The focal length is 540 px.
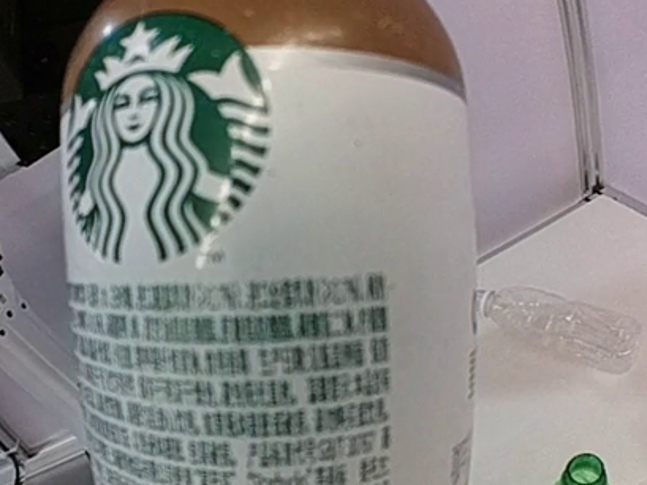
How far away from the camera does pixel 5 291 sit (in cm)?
39.9

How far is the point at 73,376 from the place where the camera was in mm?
436

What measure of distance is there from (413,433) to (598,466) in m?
0.323

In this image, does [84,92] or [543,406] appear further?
[543,406]

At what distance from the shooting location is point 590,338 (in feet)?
1.859

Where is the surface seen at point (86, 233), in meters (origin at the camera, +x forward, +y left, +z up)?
(0.050, 0.024, 0.001)

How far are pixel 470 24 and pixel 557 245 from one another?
1.090ft

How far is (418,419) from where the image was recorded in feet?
0.165

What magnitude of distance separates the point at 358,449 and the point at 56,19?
14.5 cm

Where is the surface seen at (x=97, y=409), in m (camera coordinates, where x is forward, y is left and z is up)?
(0.052, 0.024, -0.018)

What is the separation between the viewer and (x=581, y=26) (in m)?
0.711

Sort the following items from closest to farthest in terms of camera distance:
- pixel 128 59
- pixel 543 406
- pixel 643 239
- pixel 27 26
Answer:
pixel 128 59
pixel 27 26
pixel 543 406
pixel 643 239

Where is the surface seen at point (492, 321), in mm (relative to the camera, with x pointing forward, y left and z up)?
(654, -214, -98)

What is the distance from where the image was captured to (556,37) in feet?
2.408

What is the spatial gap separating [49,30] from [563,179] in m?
0.867

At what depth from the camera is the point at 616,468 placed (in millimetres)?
431

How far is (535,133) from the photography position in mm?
788

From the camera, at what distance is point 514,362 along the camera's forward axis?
0.586 meters

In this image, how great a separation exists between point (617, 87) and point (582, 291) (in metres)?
0.323

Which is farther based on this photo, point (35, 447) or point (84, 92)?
point (35, 447)

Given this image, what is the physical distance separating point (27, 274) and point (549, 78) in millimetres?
790

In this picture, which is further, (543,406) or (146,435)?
(543,406)

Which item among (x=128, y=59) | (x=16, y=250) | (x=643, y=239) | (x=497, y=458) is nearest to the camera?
(x=128, y=59)
